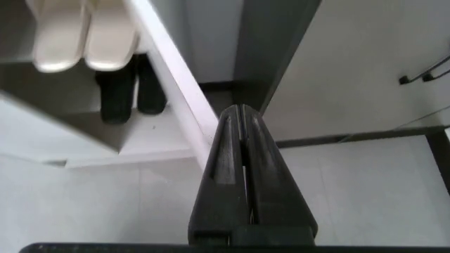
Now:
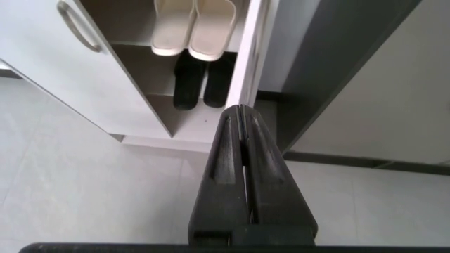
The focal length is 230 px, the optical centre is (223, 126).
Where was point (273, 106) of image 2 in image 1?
[229, 97]
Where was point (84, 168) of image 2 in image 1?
[25, 205]
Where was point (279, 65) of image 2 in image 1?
[223, 53]
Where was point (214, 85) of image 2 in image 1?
[147, 90]
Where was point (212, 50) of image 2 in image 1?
[117, 55]
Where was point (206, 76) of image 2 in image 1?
[137, 81]
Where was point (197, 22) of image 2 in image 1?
[92, 22]
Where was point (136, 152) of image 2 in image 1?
[85, 175]
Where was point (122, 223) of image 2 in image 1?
out of view
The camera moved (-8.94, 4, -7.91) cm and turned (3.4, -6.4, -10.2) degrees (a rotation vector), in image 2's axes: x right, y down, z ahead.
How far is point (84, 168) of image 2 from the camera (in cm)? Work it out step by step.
Match in image 1: (25, 205)
Lens distortion: small
Without the rotation = (25, 205) rotated by (-3.4, 6.4, 10.2) degrees = (52, 181)
Parallax in x = 52 - 84 = -32 px
Pixels from centre = 52 - 223 = -171 px
Depth = (focal length * move right - pixels from centre * move ahead) / parallax = (230 * (-8.94) - (-171) * (-7.91)) / (-32) = (-2056.2 - 1352.61) / (-32) = -3408.81 / (-32) = 106.5 cm
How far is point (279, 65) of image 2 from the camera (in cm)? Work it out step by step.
Match in image 1: (223, 53)
Lens distortion: small
Without the rotation = (223, 53) rotated by (-3.4, 6.4, 10.2) degrees = (260, 71)
Parallax in x = 260 - 279 = -19 px
Pixels from centre = 260 - 223 = 37 px
Depth = (focal length * move right - pixels from centre * move ahead) / parallax = (230 * (-8.94) - 37 * (-7.91)) / (-19) = (-2056.2 - (-292.67)) / (-19) = -1763.53 / (-19) = 92.8 cm
